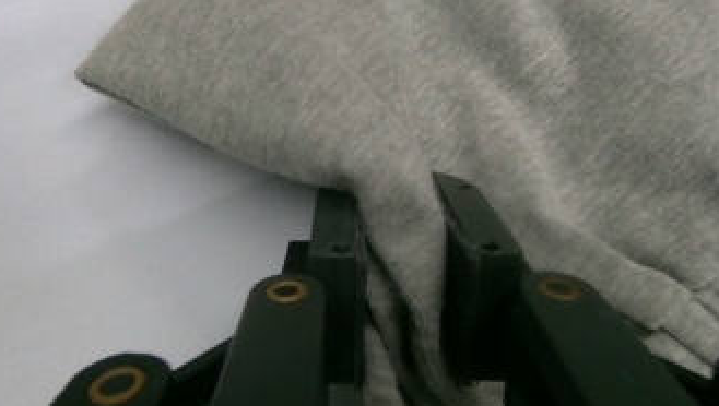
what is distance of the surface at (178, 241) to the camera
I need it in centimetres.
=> Looks like 10.7 centimetres.
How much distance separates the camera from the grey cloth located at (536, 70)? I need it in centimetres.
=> 10.0 centimetres, roughly.
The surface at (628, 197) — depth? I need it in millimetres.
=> Depth: 96 millimetres.
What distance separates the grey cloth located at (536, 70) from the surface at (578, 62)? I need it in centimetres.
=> Straight line: 0.9 centimetres.
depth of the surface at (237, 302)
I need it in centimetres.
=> 10.4 centimetres from the camera.
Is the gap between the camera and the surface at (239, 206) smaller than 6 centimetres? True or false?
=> false
